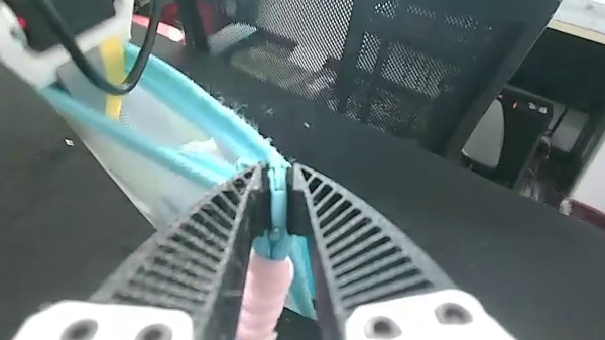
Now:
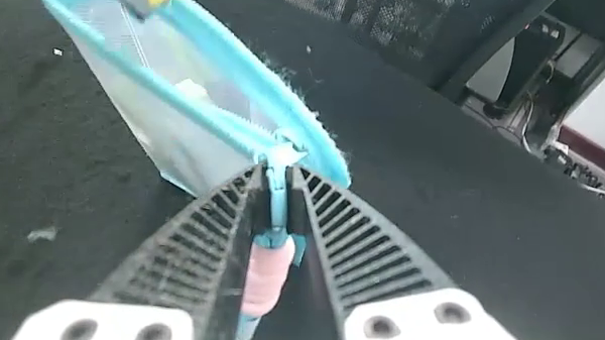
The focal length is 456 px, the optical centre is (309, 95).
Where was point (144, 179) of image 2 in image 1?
hidden
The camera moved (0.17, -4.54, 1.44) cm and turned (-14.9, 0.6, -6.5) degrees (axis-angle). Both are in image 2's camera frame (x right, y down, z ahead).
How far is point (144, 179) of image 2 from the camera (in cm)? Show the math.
Match in image 1: hidden, so can't triangulate
Estimated depth ≈ 32.6 cm
